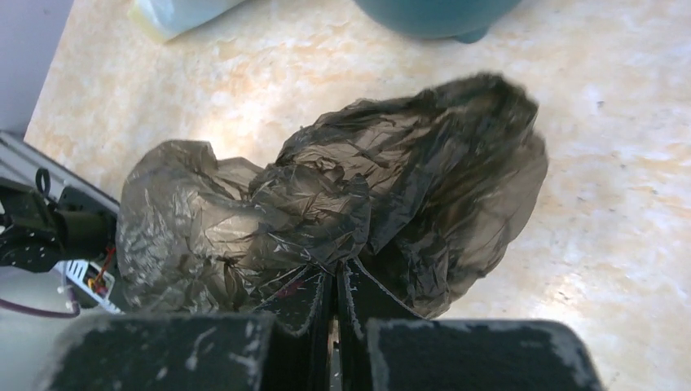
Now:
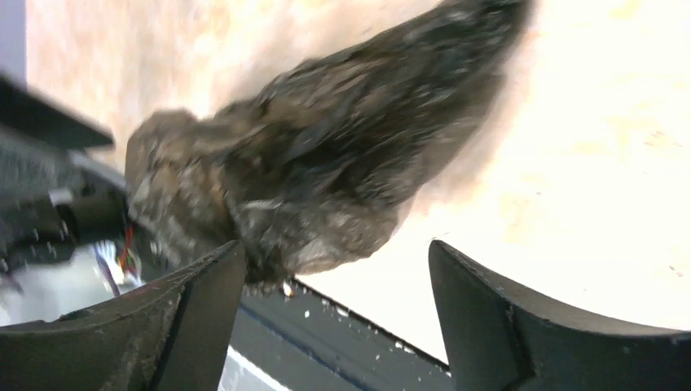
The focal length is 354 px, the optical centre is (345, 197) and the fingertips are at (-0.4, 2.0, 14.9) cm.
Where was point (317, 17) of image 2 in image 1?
[317, 90]
